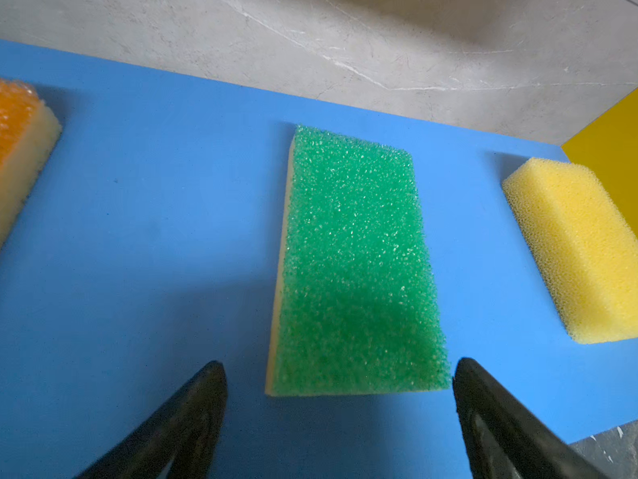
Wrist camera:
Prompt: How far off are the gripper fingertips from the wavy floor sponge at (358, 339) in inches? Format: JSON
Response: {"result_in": 0.6}

